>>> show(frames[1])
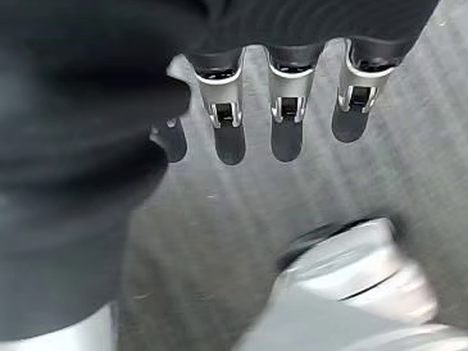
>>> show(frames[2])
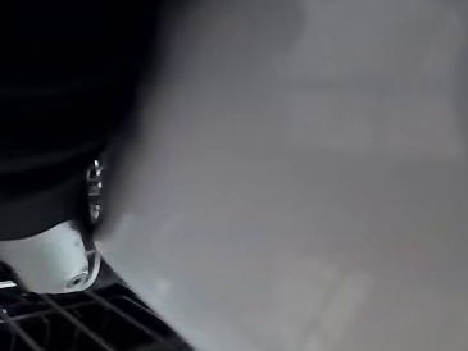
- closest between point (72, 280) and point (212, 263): point (212, 263)
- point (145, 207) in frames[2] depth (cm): 6.8
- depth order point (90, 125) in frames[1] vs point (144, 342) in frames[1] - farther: point (144, 342) in frames[1]
